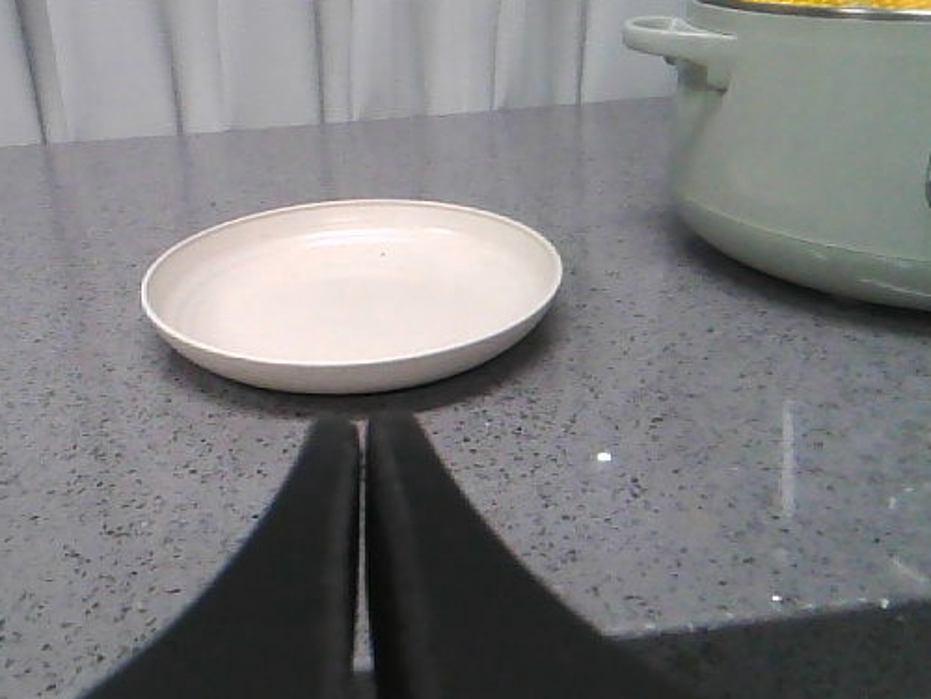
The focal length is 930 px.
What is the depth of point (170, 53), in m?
0.828
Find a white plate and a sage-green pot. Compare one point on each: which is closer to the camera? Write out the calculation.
White plate: pixel (336, 295), depth ≈ 46.0 cm
Sage-green pot: pixel (823, 118), depth ≈ 38.9 cm
Comparison: 38.9 < 46.0
Closer to the camera: sage-green pot
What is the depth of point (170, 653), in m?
0.069
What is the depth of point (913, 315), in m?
0.417
